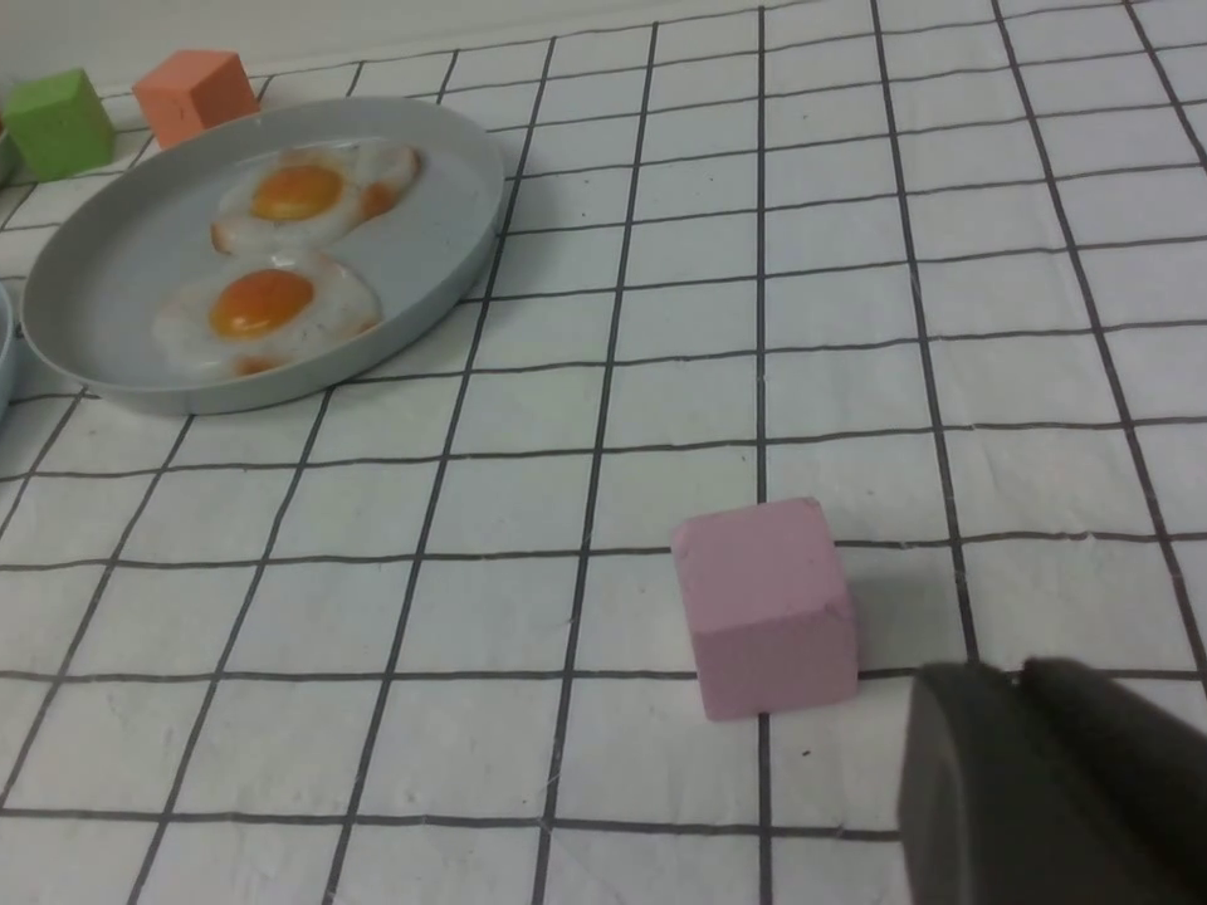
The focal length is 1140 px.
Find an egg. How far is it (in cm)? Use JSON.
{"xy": [312, 190], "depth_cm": 46.3}
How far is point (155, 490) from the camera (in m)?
0.365
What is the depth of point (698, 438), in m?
0.332
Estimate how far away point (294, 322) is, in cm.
40.4
